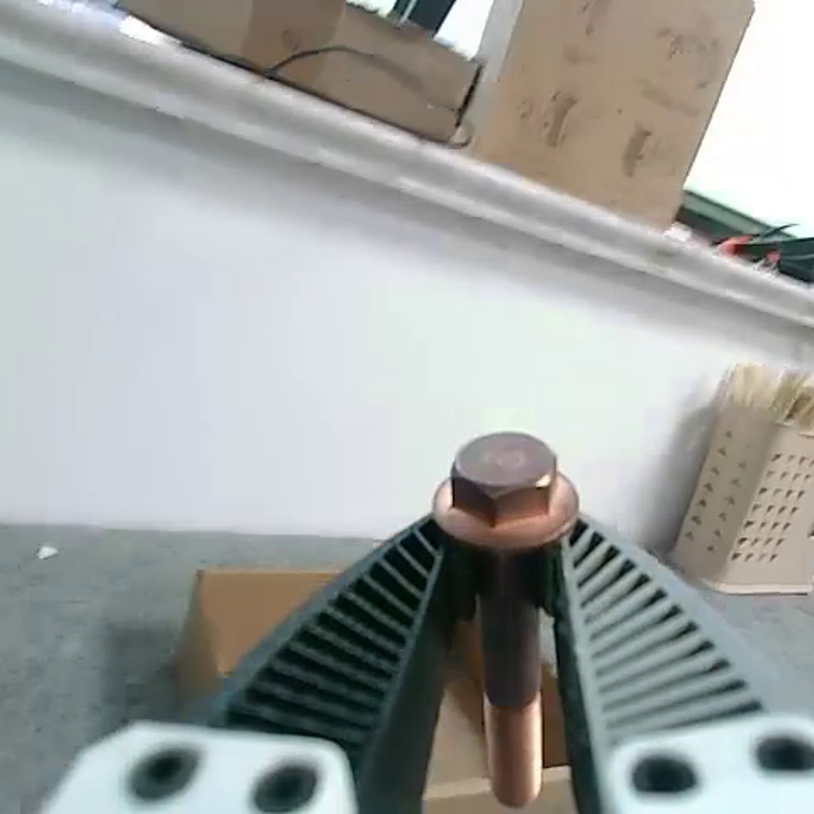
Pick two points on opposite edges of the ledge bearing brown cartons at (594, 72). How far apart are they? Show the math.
Actual size ≈ 15.3 cm
Edge pixels: (486, 31), (709, 116)
Apparent size = √((709 − 486)² + (116 − 31)²) = 239 px
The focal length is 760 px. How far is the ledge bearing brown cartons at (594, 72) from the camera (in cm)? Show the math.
Depth = focal length × actual size ÷ apparent size = 760 × 15.3 ÷ 239 = 48.7 cm
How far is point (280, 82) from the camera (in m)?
0.415
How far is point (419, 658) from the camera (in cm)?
9.9
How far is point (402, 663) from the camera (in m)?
0.093
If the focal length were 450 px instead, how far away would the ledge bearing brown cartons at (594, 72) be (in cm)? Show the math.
Depth = focal length × actual size ÷ apparent size = 450 × 15.3 ÷ 239 = 28.8 cm
